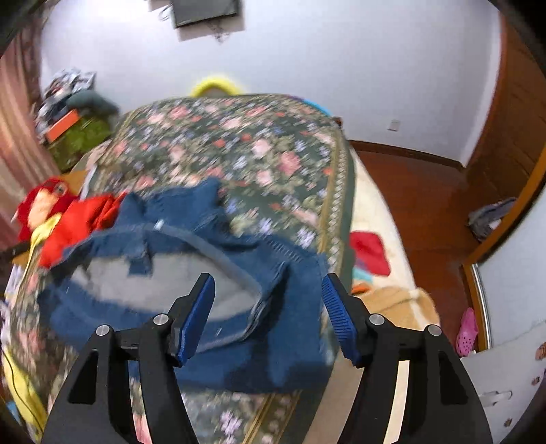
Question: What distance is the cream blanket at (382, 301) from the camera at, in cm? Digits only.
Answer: 25.0

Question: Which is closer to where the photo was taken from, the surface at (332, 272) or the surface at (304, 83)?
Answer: surface at (332, 272)

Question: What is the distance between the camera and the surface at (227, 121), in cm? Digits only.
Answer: 55.1

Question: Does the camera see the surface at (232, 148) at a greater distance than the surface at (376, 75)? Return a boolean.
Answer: False

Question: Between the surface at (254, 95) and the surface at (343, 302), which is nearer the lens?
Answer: surface at (343, 302)

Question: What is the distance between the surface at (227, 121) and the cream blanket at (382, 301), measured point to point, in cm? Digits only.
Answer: 57.6

